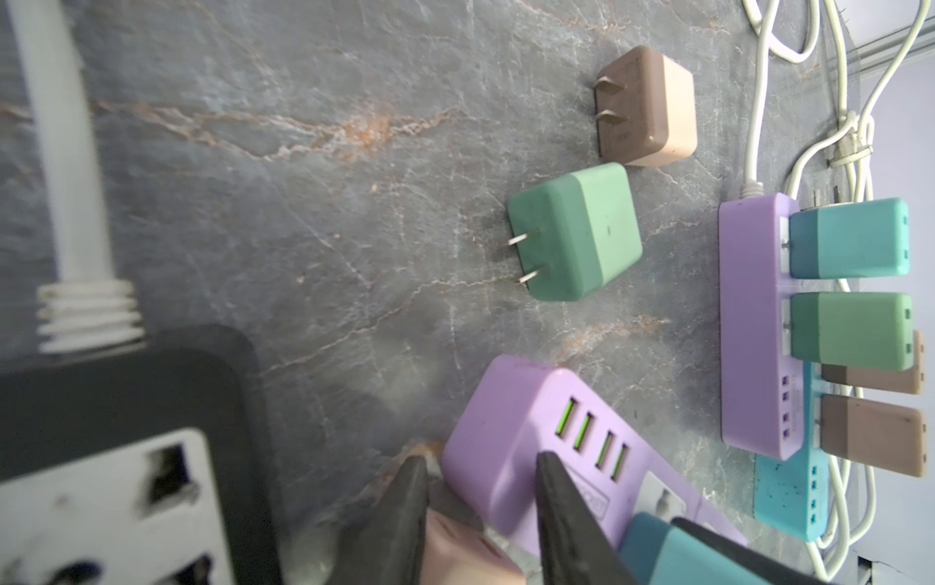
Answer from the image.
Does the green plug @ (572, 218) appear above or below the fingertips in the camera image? above
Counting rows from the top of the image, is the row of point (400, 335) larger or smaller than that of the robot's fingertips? smaller
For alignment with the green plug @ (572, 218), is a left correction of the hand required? no
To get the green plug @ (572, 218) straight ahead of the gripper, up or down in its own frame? up
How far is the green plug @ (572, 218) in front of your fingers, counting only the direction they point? roughly 4.9cm
